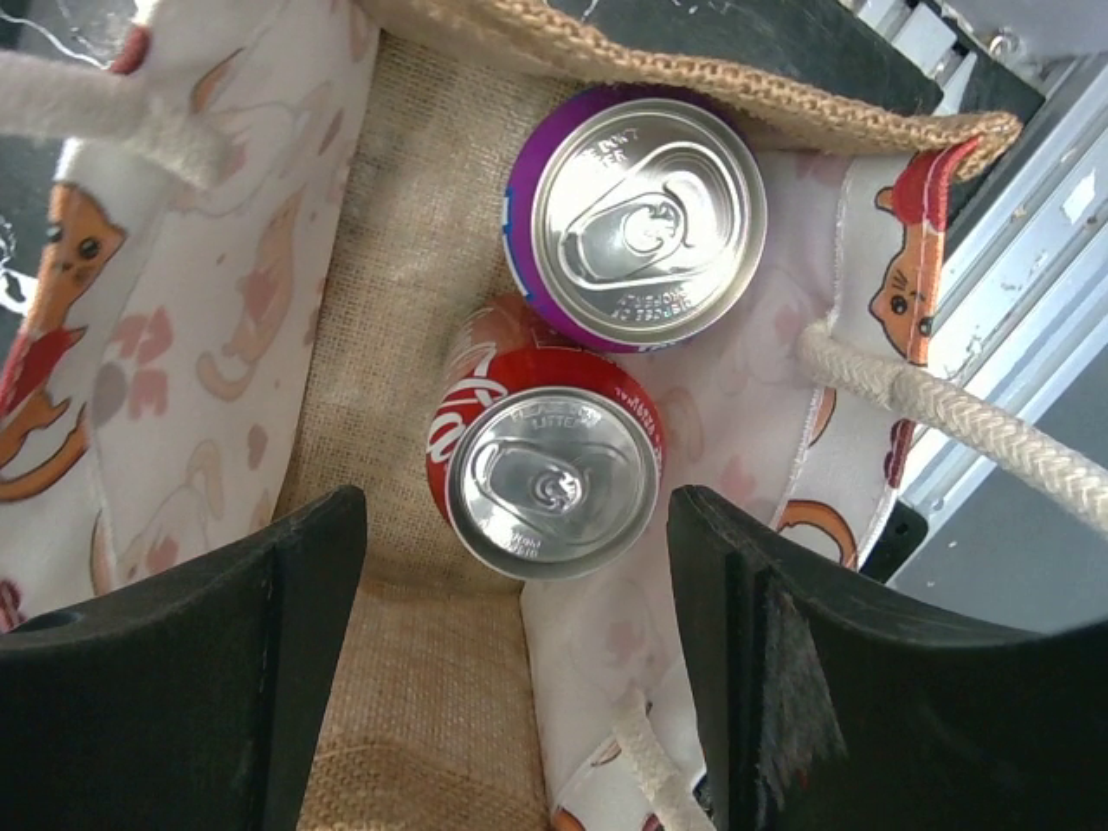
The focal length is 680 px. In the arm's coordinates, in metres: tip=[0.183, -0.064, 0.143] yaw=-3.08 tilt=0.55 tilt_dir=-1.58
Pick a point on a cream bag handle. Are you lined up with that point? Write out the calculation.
Cream bag handle: pixel (52, 99)
Going straight down, the gripper lands at: (516, 464)
Offset right in the picture ≈ -0.061 m
Offset up in the picture ≈ 0.075 m
Picture right, in the arm's axes = (cos(yaw), sin(yaw)) = (cos(-3.08), sin(-3.08)) = (-0.998, -0.062)
Picture up, in the arm's axes = (-sin(yaw), cos(yaw)) = (0.062, -0.998)
Move = offset right × picture right + offset up × picture up = -0.061 × (-0.998, -0.062) + 0.075 × (0.062, -0.998) = (0.066, -0.071) m
Goal = tip + move = (0.183, -0.064) + (0.066, -0.071) = (0.249, -0.135) m
Distance to move = √(0.066² + (-0.071)²) = 0.097 m
Lined up (within 0.02 m)? 0.097 ≥ 0.02, so no
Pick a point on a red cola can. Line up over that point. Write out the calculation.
Red cola can: pixel (544, 440)
Going straight down, the gripper lands at: (516, 464)
Offset right in the picture ≈ 0.007 m
Offset up in the picture ≈ 0.006 m
Picture right, in the arm's axes = (cos(yaw), sin(yaw)) = (cos(-3.08), sin(-3.08)) = (-0.998, -0.062)
Picture up, in the arm's axes = (-sin(yaw), cos(yaw)) = (0.062, -0.998)
Move = offset right × picture right + offset up × picture up = 0.007 × (-0.998, -0.062) + 0.006 × (0.062, -0.998) = (-0.007, -0.006) m
Goal = tip + move = (0.183, -0.064) + (-0.007, -0.006) = (0.176, -0.070) m
Distance to move = √((-0.007)² + (-0.006)²) = 0.009 m
Lined up to begin with (within 0.02 m)? 0.009 < 0.02, so yes
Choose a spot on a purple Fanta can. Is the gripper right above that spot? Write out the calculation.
Purple Fanta can: pixel (636, 194)
Going straight down, the gripper lands at: (516, 464)
Offset right in the picture ≈ 0.027 m
Offset up in the picture ≈ 0.062 m
Picture right, in the arm's axes = (cos(yaw), sin(yaw)) = (cos(-3.08), sin(-3.08)) = (-0.998, -0.062)
Picture up, in the arm's axes = (-sin(yaw), cos(yaw)) = (0.062, -0.998)
Move = offset right × picture right + offset up × picture up = 0.027 × (-0.998, -0.062) + 0.062 × (0.062, -0.998) = (-0.023, -0.064) m
Goal = tip + move = (0.183, -0.064) + (-0.023, -0.064) = (0.160, -0.128) m
Distance to move = √((-0.023)² + (-0.064)²) = 0.068 m
Lined up (within 0.02 m)? 0.068 ≥ 0.02, so no
